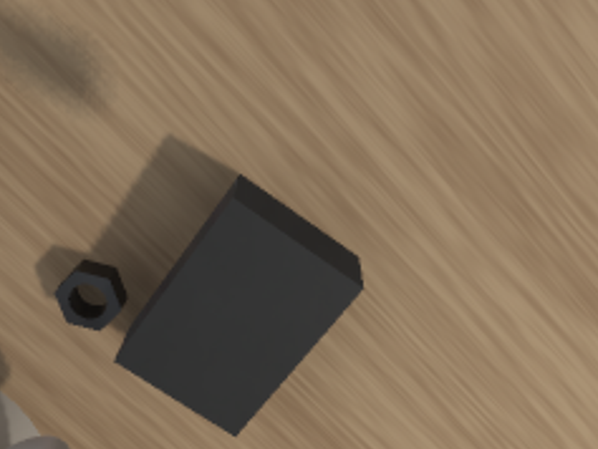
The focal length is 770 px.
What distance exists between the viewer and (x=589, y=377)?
10.19 inches

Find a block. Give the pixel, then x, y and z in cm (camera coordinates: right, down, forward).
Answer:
(240, 309), at (-1.7, 2.5, 22.5)

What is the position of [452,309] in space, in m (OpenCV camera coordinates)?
(0.050, 0.028, 0.251)

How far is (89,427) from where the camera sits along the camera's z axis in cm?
26.9

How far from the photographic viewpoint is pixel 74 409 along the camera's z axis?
26.6 centimetres

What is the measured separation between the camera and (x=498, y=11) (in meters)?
0.22

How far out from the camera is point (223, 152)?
235 millimetres

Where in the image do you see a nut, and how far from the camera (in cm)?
(84, 309), 24.8 cm

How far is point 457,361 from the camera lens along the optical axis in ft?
0.84

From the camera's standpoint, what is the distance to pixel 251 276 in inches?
8.72

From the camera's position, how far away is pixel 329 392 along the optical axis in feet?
0.86
